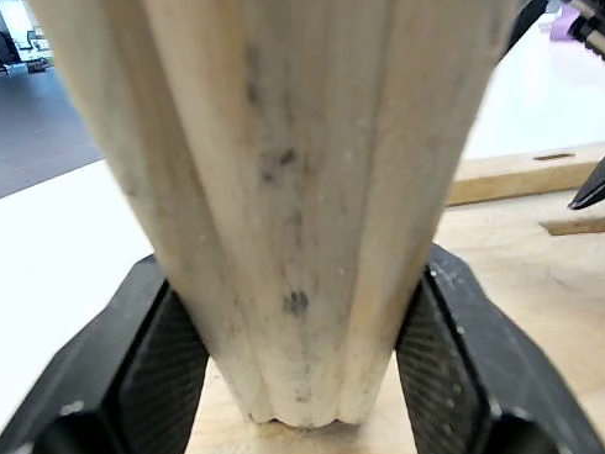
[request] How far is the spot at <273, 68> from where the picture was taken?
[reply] 4.5 cm.
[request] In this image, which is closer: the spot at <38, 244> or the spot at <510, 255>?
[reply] The spot at <510, 255>.
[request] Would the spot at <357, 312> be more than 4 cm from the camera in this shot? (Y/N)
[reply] Y.
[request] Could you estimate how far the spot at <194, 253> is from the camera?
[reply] 6.0 cm.
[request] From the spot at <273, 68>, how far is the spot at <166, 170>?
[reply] 2.1 cm.
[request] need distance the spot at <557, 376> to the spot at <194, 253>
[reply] 5.8 cm.
